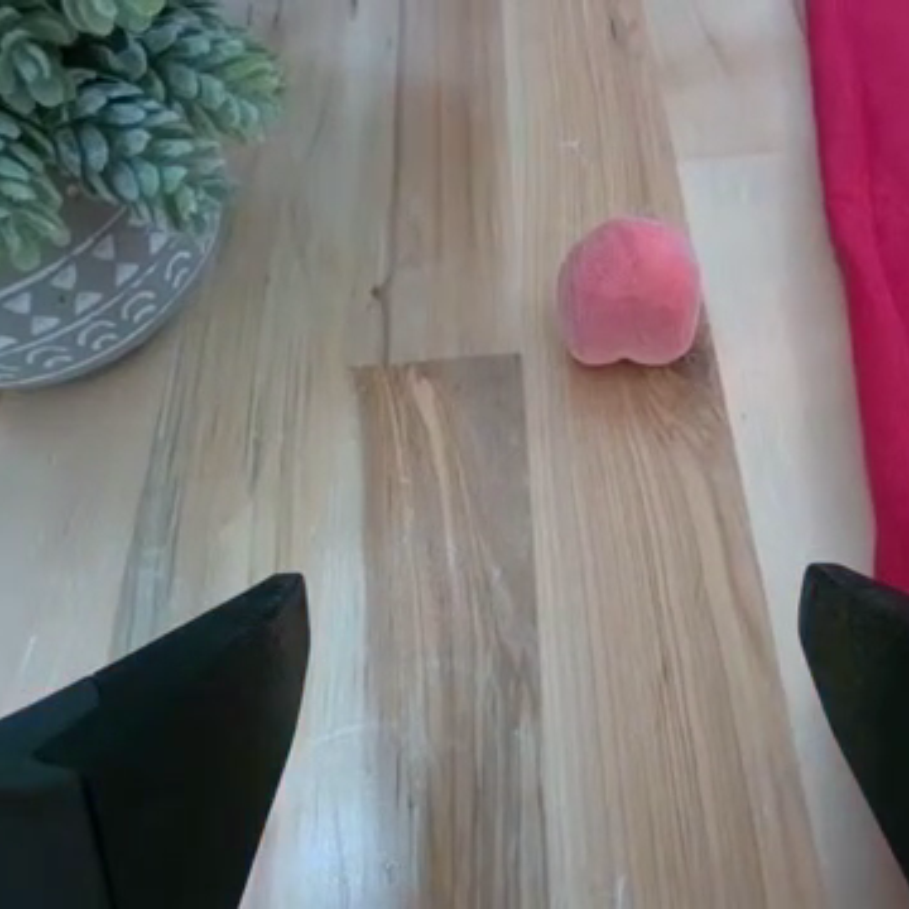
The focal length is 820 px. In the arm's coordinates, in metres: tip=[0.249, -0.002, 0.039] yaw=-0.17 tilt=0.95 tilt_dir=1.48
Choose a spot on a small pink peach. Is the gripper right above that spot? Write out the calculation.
Small pink peach: at (632, 289)
Spot straight below the gripper: (560, 712)
Error right in the image: about 0.021 m
Error up in the image: about 0.080 m
Image right, in the arm's axes = (cos(yaw), sin(yaw)) = (cos(-0.17), sin(-0.17)) = (0.986, -0.169)
Image up, in the arm's axes = (-sin(yaw), cos(yaw)) = (0.169, 0.986)
Move = error right * image right + error up * image up = 0.021 * (0.986, -0.169) + 0.080 * (0.169, 0.986) = (0.034, 0.075) m
Goal = tip + move = (0.249, -0.002) + (0.034, 0.075) = (0.283, 0.073) m
Length of the move = sqrt(0.034^2 + 0.075^2) = 0.082 m
Lined up (within 0.02 m)? 0.082 >= 0.02, so no
